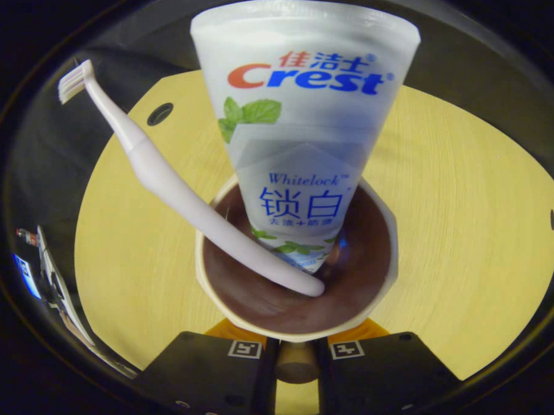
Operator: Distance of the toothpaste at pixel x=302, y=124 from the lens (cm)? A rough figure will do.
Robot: 4 cm
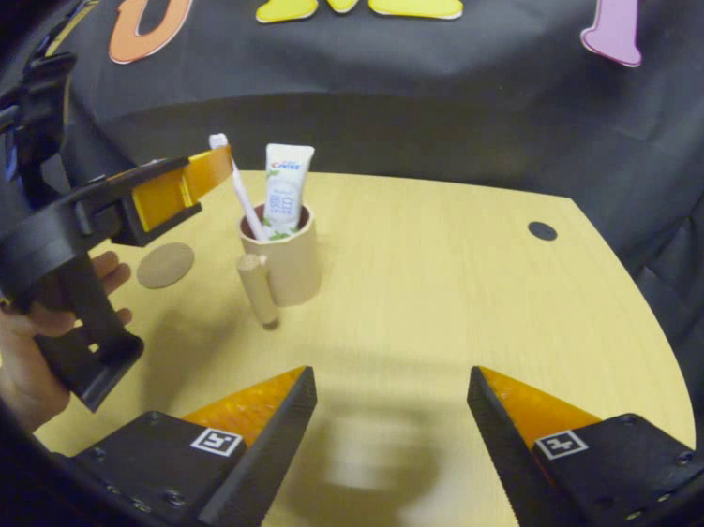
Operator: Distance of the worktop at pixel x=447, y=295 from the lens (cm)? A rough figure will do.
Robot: 34 cm
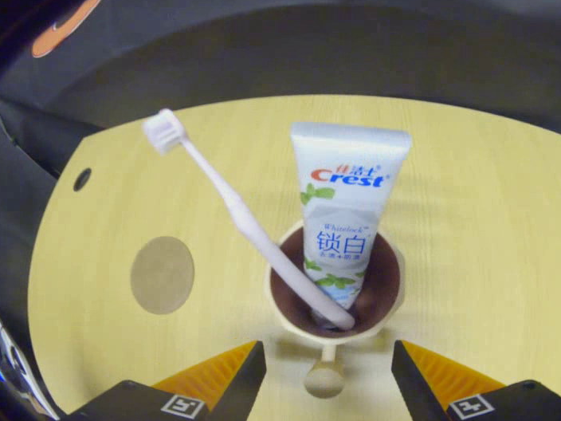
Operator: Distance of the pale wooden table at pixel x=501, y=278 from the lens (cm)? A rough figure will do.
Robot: 18 cm
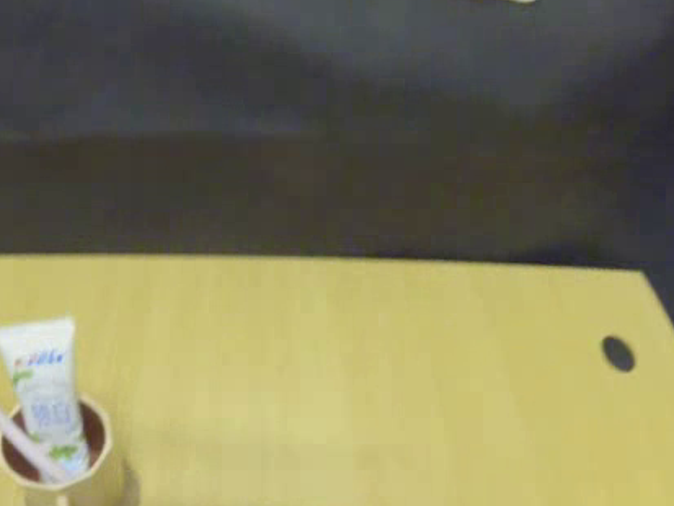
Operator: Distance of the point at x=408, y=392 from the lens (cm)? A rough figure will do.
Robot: 49 cm
